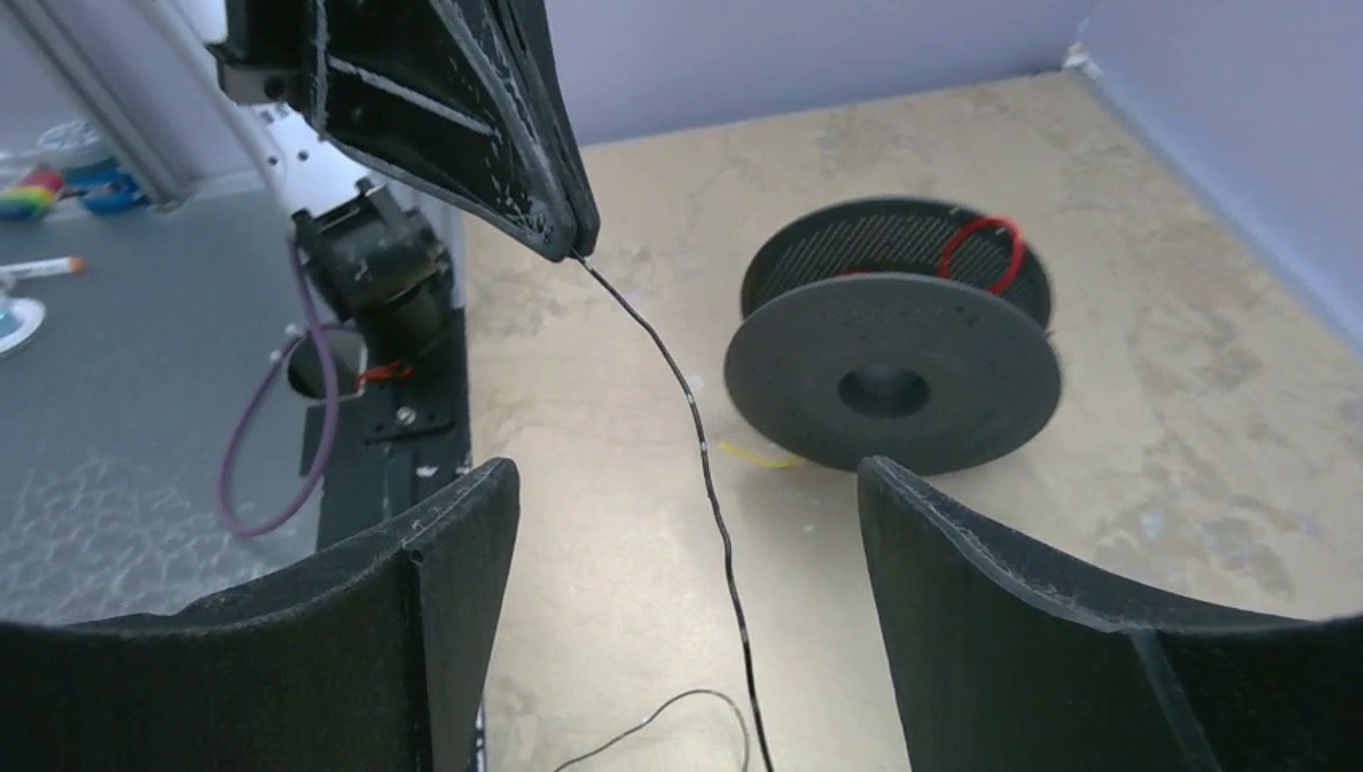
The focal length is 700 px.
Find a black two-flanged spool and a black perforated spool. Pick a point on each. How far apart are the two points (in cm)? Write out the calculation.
Black two-flanged spool: at (892, 362), depth ≈ 40.2 cm
Black perforated spool: at (873, 234), depth ≈ 40.8 cm
Gap across the image ≈ 7.6 cm
Depth gap = 40.8 - 40.2 = 0.6 cm
Total distance = sqrt(gap across the image^2 + depth gap^2) = sqrt(7.6^2 + 0.6^2) = 7.6 cm
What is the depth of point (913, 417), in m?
0.44
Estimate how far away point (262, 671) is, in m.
0.06
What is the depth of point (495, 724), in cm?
42.1
